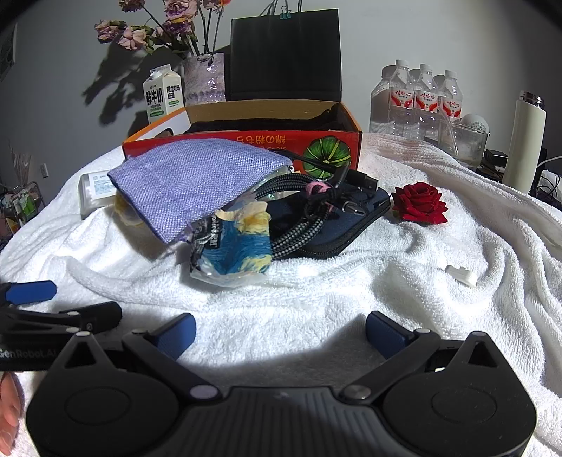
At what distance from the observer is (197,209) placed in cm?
17.9

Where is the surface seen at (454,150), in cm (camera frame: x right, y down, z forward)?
(26.1, -15.5, 31.4)

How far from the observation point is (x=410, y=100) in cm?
46.5

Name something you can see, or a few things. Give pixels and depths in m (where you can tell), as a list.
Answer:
- white flask (525,141)
- dark zip case (353,218)
- small white clip (460,274): 0.149 m
- blue-and-yellow packet (235,250): 0.149 m
- glass container (462,141)

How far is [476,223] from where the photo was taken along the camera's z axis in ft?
0.752

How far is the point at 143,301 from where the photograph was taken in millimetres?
158

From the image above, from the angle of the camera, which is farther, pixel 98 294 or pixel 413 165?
pixel 413 165

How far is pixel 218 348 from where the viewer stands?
136 mm

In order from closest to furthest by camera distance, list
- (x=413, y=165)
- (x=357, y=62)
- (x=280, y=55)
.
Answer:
1. (x=413, y=165)
2. (x=280, y=55)
3. (x=357, y=62)

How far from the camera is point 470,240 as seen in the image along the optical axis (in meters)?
0.210

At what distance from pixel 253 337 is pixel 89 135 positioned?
3.797 ft

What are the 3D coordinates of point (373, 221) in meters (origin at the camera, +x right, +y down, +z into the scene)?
(0.078, -0.027, 0.214)

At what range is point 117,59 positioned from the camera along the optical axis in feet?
1.893

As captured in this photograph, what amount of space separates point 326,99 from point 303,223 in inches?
17.17

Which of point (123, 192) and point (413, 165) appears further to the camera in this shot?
point (413, 165)

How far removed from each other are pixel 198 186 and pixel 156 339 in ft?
0.423

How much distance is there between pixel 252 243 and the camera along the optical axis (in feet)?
0.489

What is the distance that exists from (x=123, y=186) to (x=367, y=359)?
0.638ft
